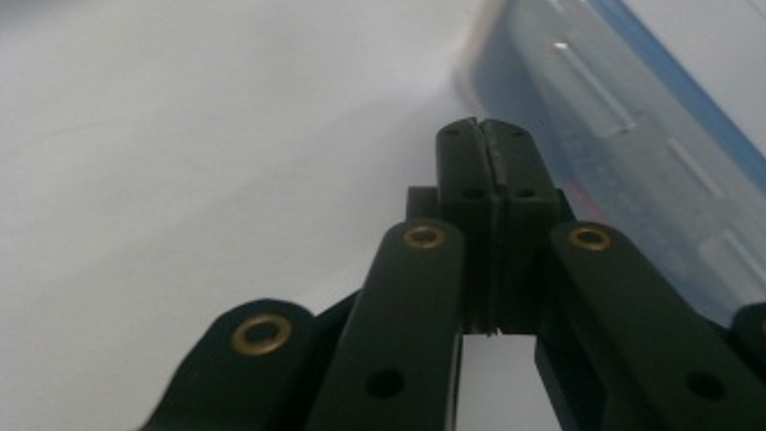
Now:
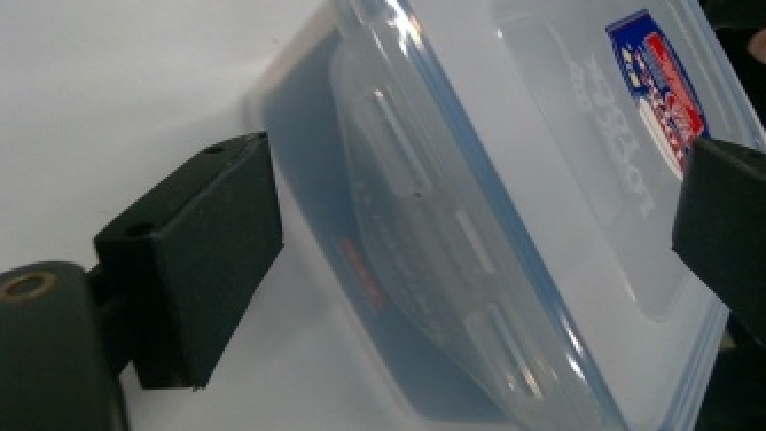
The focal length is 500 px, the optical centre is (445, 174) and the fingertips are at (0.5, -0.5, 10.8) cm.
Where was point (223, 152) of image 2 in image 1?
[461, 133]
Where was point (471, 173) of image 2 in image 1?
[675, 99]
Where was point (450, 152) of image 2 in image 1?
[648, 84]
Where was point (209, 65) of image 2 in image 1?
[419, 53]
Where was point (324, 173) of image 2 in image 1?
[539, 124]
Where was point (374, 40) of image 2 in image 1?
out of view
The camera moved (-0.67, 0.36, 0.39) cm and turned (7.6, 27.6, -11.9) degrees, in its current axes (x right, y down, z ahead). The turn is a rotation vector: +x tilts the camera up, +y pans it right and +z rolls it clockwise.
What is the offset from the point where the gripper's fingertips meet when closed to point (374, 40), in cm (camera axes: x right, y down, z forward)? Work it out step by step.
Match in image 1: out of view, so can't triangulate
Depth by eye ≈ 9.4 cm
Right of the camera = (x − centre x) × depth ÷ focal length = (374 − 445) × 9.4 ÷ 500 = -1.3 cm
Down from the camera = (y − centre y) × depth ÷ focal length = (40 − 174) × 9.4 ÷ 500 = -2.5 cm
Offset = (right, down, depth) − fingertips = (-1.3, -2.5, 9.4) − (0.5, -0.5, 10.8) = (-1.8, -2.0, -1.4) cm
Between the fingers? no
